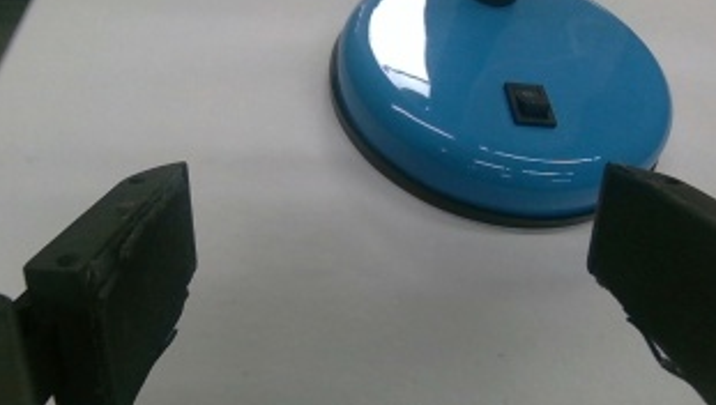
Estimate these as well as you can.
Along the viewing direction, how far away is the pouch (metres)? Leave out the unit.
Not in view.

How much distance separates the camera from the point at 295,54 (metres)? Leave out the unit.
0.219

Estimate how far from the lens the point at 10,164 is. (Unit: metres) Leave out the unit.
0.166

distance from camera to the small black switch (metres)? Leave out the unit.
0.183

